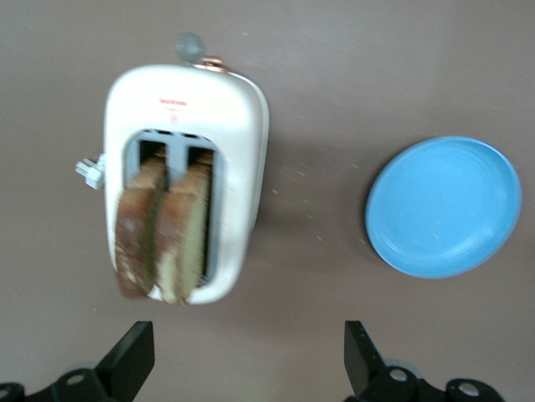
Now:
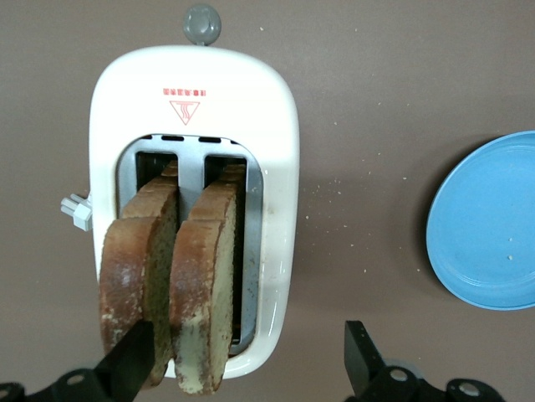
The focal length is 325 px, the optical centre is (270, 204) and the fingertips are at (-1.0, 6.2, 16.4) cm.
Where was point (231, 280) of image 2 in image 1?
[202, 234]
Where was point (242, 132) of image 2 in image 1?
[213, 132]
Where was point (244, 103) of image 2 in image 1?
[215, 112]
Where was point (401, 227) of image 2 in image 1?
[350, 205]
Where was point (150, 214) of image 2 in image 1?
[147, 187]
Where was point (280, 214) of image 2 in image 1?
[238, 191]
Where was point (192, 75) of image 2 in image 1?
[180, 90]
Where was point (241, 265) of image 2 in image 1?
[208, 225]
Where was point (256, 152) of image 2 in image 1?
[222, 146]
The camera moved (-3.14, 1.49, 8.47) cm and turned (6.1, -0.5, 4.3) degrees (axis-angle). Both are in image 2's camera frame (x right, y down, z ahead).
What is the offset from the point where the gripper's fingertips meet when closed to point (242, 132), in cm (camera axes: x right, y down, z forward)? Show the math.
Same point in image 1: (213, 132)
Lens distortion: small
Corrected for the turn = (213, 132) rotated by (-6.1, 0.5, -4.3) degrees = (213, 172)
Shift in y = 172 - 132 = 40 px
Pixels from centre = 172 - 204 = -32 px
Depth = (focal length * move down - pixels from centre * move ahead) / shift = (325 * 1.49 - (-32) * 8.47) / 40 = (484.25 - (-271.04)) / 40 = 755.29 / 40 = 18.9 cm
Right of the camera = (x - centre x) * depth / focal length = (242 - 270) * 18.9 / 325 = -1.6 cm
Down from the camera = (y - centre y) * depth / focal length = (132 - 204) * 18.9 / 325 = -4.2 cm
From the fingertips = (right, down, depth) - fingertips = (-1.6, -4.2, 18.9) - (-1.0, 6.2, 16.4) = (-0.6, -10.4, 2.5) cm
Is that point where the fingertips would close? no
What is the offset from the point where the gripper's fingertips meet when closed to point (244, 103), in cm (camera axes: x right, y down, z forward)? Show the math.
Same point in image 1: (215, 112)
Lens distortion: small
Corrected for the turn = (215, 112) rotated by (-6.1, 0.5, -4.3) degrees = (214, 153)
Shift in y = 153 - 103 = 50 px
Pixels from centre = 153 - 204 = -51 px
Depth = (focal length * move down - pixels from centre * move ahead) / shift = (325 * 1.49 - (-51) * 8.47) / 50 = (484.25 - (-431.97)) / 50 = 916.22 / 50 = 18.3 cm
Right of the camera = (x - centre x) * depth / focal length = (244 - 270) * 18.3 / 325 = -1.5 cm
Down from the camera = (y - centre y) * depth / focal length = (103 - 204) * 18.3 / 325 = -5.7 cm
From the fingertips = (right, down, depth) - fingertips = (-1.5, -5.7, 18.3) - (-1.0, 6.2, 16.4) = (-0.5, -11.9, 1.9) cm
Is that point where the fingertips would close? no
